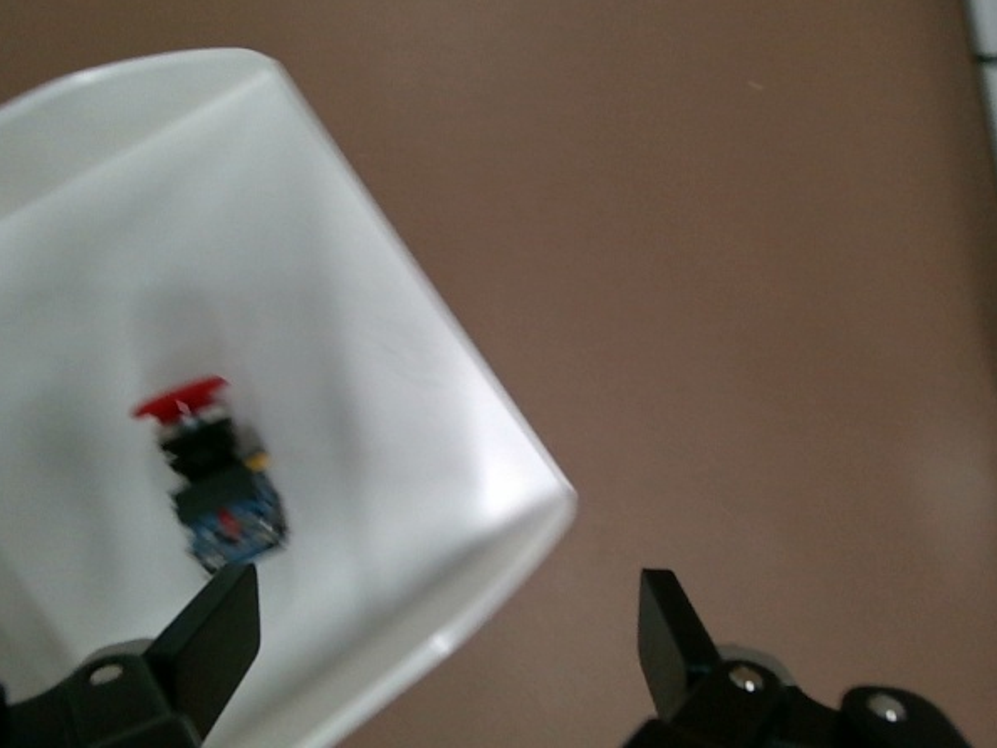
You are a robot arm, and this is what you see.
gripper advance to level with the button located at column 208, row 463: 13 centimeters
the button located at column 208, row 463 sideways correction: left: 12 centimeters
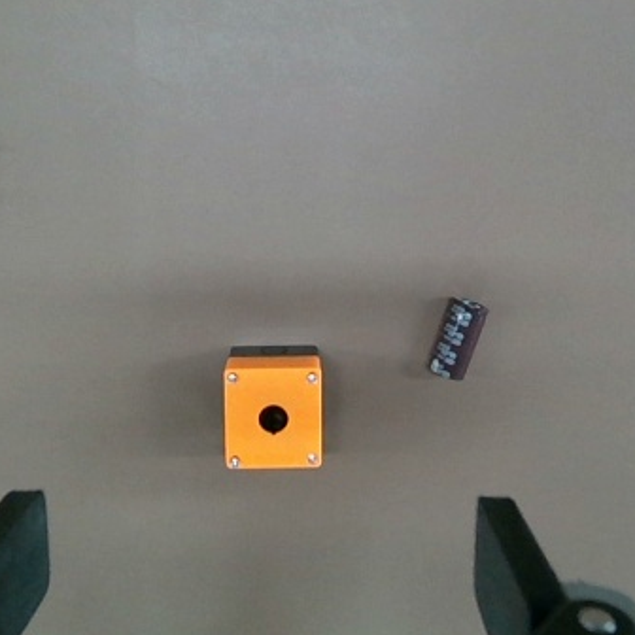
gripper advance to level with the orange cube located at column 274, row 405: 37 centimeters
